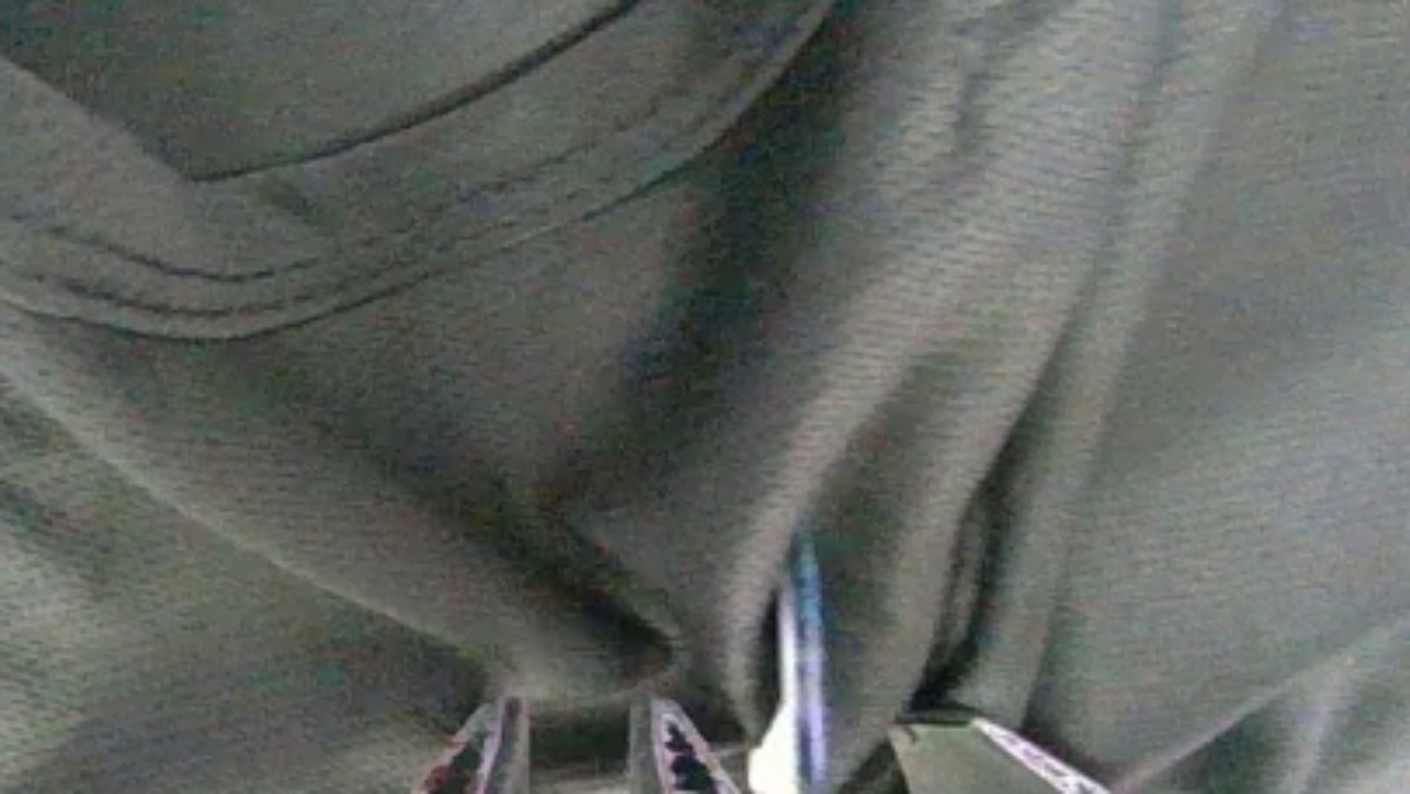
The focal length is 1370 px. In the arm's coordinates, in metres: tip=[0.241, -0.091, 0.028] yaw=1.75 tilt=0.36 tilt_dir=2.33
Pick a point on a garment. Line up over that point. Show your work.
Garment: at (1105, 196)
Spot straight below the gripper: (547, 679)
Error right in the picture: about 0.064 m
Error up in the picture: about 0.048 m
Picture right, in the arm's axes = (cos(yaw), sin(yaw)) = (cos(1.75), sin(1.75)) = (-0.178, 0.984)
Picture up, in the arm's axes = (-sin(yaw), cos(yaw)) = (-0.984, -0.178)
Move = error right * picture right + error up * picture up = 0.064 * (-0.178, 0.984) + 0.048 * (-0.984, -0.178) = (-0.059, 0.054) m
Target = tip + move = (0.241, -0.091) + (-0.059, 0.054) = (0.182, -0.037) m
Length of the move = sqrt((-0.059)^2 + 0.054^2) = 0.080 m
Lined up before the move (within 0.02 m)? 0.080 >= 0.02, so no
